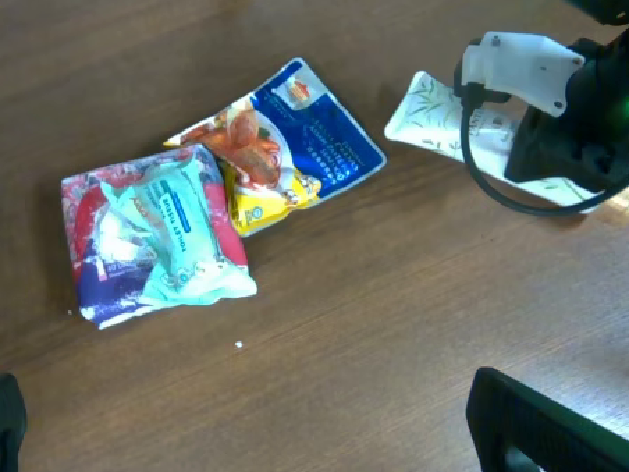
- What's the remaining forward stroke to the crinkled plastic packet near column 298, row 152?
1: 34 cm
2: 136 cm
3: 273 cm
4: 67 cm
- 1: 34 cm
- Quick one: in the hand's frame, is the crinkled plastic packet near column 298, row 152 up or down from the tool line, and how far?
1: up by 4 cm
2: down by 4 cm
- 2: down by 4 cm
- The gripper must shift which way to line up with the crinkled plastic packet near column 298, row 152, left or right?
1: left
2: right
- 2: right
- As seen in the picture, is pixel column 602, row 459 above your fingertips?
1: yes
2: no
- 2: no
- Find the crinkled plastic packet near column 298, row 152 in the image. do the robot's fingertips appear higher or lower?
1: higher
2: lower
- 2: lower
